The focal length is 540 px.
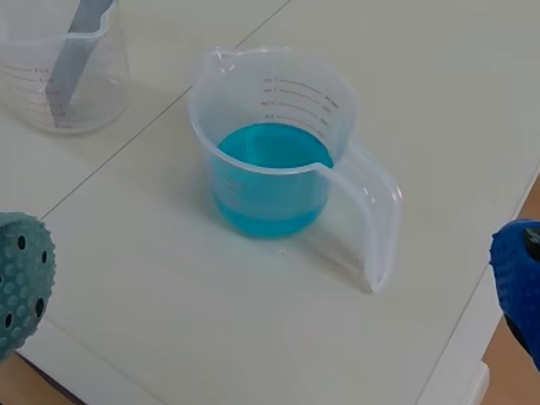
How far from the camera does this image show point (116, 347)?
1.020 feet

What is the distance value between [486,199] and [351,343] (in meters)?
0.149

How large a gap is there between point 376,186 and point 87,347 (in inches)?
7.29

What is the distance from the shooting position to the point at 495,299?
32.8 cm

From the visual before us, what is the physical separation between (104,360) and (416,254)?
0.200 m

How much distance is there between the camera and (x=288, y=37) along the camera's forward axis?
0.460 m

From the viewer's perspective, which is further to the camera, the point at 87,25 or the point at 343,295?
the point at 87,25

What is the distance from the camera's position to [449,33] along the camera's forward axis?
0.469m

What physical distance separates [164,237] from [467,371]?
8.01 inches

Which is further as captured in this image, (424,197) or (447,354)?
(424,197)

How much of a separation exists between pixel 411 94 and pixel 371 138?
60 millimetres

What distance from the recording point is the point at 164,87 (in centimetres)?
42.6

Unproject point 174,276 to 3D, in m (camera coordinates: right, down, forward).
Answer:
(-0.058, 0.045, 0.337)

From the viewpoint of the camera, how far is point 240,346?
0.311 m

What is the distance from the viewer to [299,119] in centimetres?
35.3

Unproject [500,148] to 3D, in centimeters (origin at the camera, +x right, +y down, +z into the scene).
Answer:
(17.6, -4.2, 39.9)

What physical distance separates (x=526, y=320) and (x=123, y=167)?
1.070ft

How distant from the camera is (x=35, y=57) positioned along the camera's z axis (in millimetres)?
323

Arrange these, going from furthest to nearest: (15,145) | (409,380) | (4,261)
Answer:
(15,145) → (409,380) → (4,261)

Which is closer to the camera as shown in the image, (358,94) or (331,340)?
(331,340)

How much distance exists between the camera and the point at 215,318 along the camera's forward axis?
1.052ft

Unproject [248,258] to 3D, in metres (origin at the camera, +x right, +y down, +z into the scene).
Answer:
(-0.013, 0.035, 0.344)

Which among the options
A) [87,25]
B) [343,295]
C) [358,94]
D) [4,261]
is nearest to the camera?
[4,261]
